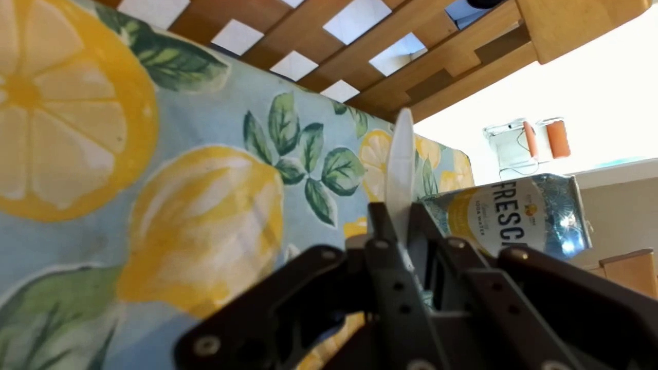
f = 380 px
Distance of the white knife at x=400, y=164 from the lens?
[1] 54 mm
[2] 94 mm
[3] 161 mm
[4] 32 mm
Answer:
3
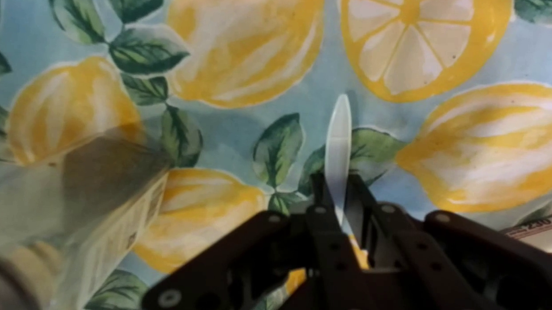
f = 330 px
Distance of the spot at x=32, y=71 from the lens?
[1] 81 mm
[2] 164 mm
Answer:
2
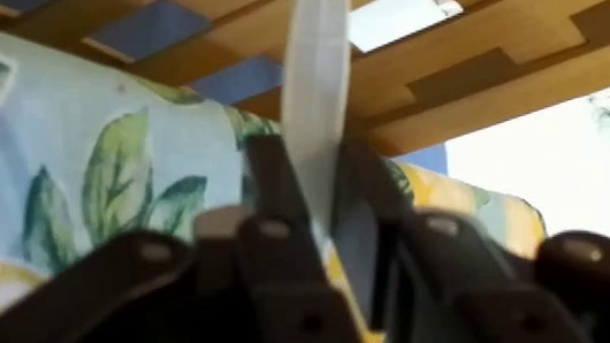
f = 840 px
Distance of the knife at x=317, y=62 from the lens?
[1] 74 mm
[2] 344 mm
[3] 159 mm
Answer:
3
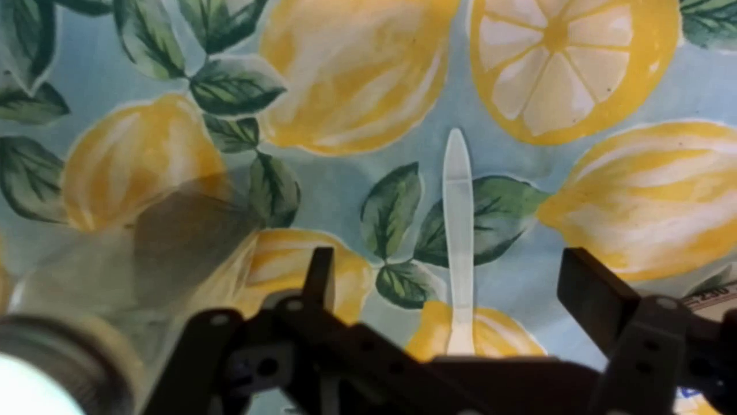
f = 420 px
Distance of the spot at x=615, y=327 from the lens?
[1] 127 mm
[2] 75 mm
Answer:
1
